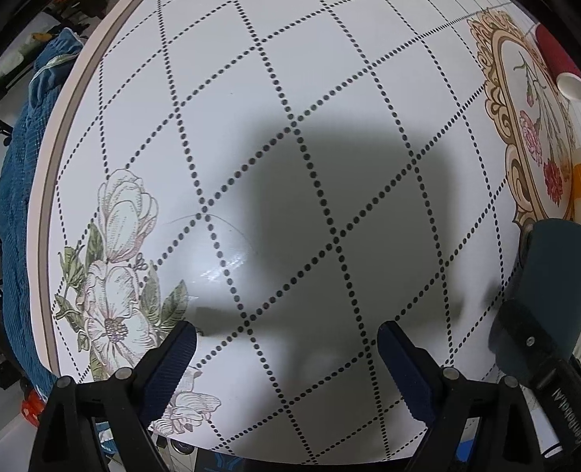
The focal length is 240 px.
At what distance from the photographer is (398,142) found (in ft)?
0.38

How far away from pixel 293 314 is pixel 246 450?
0.12 metres

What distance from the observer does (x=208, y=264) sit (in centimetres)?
11.7

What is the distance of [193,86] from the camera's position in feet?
0.37

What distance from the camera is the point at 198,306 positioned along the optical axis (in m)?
0.12

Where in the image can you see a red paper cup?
[560, 65]

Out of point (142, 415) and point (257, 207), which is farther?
point (257, 207)

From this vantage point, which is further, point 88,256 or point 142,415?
point 88,256

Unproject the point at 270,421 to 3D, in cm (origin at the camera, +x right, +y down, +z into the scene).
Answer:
(-1.2, 11.9, 12.2)

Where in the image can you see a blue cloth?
[24,184]

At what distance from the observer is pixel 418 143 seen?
0.12 m

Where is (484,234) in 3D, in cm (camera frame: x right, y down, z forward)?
(12.4, -0.4, 11.8)

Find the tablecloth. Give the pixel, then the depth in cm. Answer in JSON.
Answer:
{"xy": [284, 105], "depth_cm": 11.4}

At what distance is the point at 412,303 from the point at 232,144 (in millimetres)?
129

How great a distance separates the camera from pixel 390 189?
0.12 metres

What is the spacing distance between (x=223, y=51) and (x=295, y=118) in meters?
0.07

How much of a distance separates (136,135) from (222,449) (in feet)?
0.74

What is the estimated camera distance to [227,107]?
11.3cm

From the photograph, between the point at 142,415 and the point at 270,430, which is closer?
the point at 142,415

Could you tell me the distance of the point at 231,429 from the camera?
0.12 m
